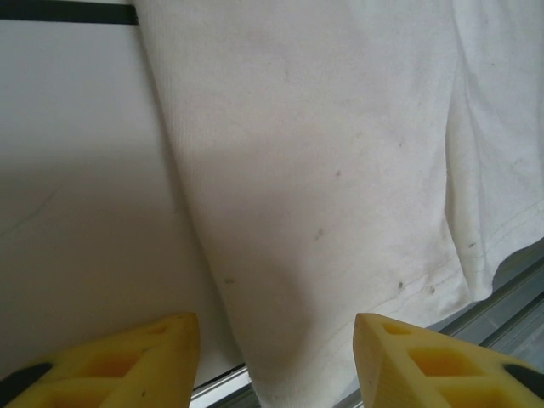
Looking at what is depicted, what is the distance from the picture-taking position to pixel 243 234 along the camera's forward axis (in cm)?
8.9

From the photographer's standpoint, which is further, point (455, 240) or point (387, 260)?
point (455, 240)

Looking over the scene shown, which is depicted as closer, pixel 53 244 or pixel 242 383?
pixel 53 244

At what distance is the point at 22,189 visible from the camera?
6.2 centimetres

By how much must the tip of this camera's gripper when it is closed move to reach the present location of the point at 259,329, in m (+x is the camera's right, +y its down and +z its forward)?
(-0.004, 0.001, 0.003)

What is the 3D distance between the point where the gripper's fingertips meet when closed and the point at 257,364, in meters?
0.014

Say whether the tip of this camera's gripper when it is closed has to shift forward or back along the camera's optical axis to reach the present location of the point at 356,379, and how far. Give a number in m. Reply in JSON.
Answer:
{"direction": "forward", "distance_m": 0.026}

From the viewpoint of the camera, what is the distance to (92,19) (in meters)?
0.064

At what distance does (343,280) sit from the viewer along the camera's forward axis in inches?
4.45

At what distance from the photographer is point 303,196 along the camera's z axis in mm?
98

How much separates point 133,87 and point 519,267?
0.208 m

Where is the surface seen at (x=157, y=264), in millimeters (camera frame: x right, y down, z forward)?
(-27, 14, 79)

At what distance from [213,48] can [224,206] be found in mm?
37

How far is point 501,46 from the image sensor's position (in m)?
0.140

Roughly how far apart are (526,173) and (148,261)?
190 millimetres

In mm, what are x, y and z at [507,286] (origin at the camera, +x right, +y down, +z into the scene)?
(126, 43, 178)

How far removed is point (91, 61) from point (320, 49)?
2.26 inches

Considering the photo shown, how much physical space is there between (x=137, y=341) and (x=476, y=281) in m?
0.145

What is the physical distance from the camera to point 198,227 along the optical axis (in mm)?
83

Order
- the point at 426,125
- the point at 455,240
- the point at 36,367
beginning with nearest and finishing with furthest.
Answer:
the point at 36,367
the point at 426,125
the point at 455,240

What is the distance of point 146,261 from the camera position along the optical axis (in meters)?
0.077

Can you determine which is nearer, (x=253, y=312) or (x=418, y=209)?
(x=253, y=312)

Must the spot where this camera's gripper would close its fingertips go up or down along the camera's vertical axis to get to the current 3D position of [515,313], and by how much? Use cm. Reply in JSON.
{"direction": "down", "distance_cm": 2.6}

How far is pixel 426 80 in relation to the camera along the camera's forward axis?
118 millimetres

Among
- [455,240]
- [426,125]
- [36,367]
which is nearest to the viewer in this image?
[36,367]

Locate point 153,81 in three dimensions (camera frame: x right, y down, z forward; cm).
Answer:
(-2.5, -2.7, 7.2)

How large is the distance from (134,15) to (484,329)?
0.645 feet
